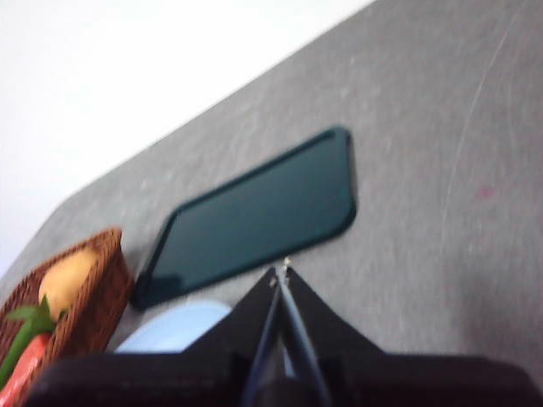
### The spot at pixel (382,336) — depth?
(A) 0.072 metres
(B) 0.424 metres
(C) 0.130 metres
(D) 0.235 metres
D

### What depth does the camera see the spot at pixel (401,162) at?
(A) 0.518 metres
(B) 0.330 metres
B

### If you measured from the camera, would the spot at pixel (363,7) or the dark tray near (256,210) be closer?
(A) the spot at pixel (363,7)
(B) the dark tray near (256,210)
B

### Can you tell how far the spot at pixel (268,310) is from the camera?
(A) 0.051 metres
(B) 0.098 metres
B

